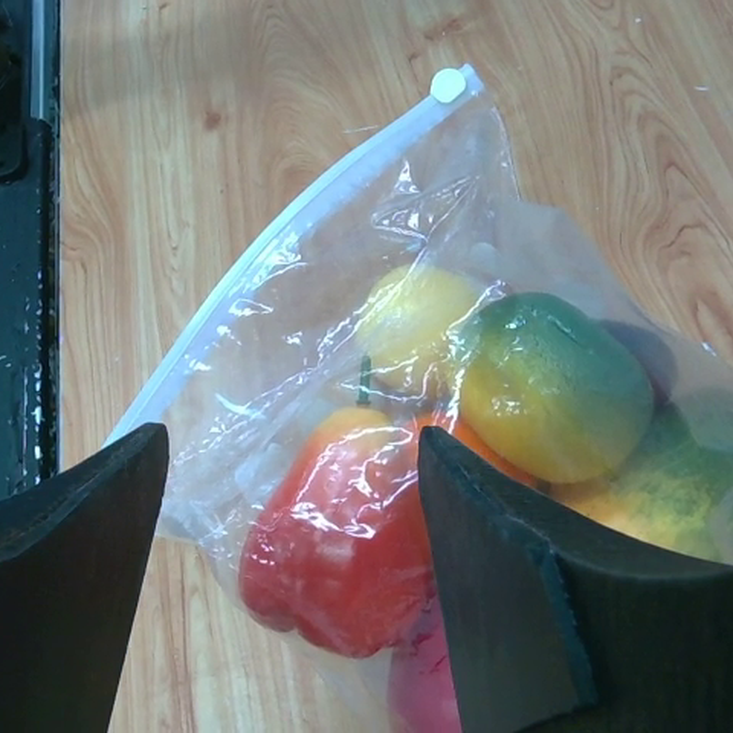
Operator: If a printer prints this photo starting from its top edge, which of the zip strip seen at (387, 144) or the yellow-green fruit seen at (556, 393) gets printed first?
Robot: The zip strip
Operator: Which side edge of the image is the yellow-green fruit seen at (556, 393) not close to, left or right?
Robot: Left
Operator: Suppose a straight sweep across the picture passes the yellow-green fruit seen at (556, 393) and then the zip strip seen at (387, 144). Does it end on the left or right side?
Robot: Left
